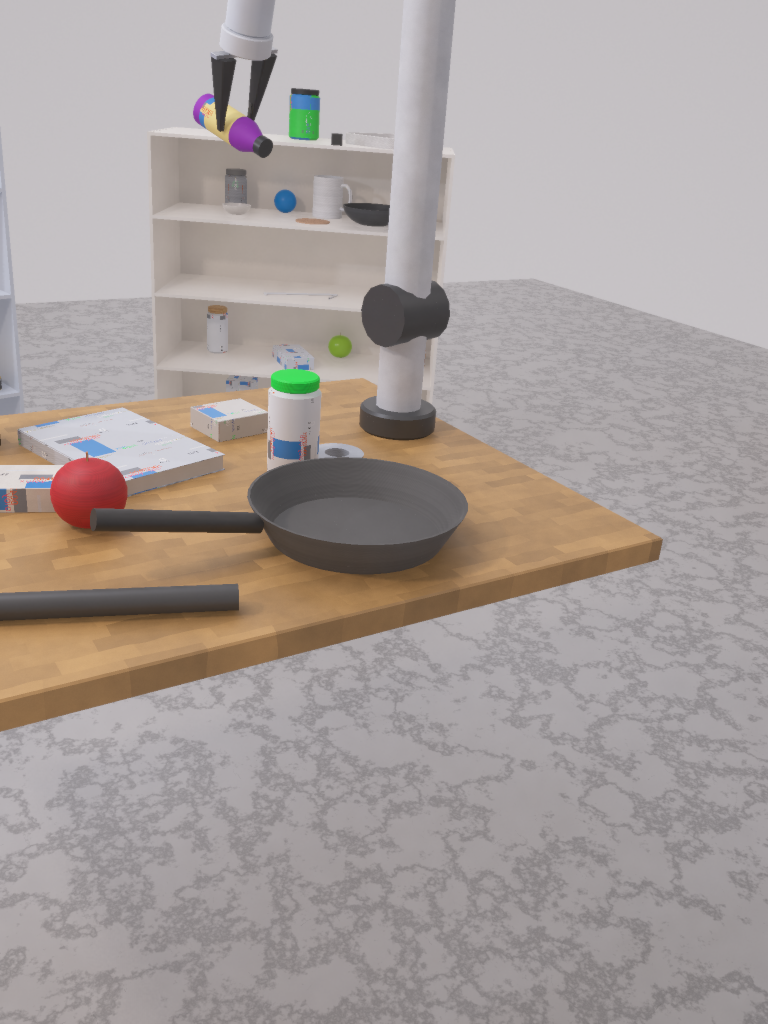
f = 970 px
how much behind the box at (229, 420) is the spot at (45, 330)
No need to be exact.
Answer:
about 12 feet
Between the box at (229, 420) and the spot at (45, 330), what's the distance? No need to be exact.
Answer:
about 13 feet
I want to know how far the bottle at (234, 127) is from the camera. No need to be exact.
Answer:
about 5 feet
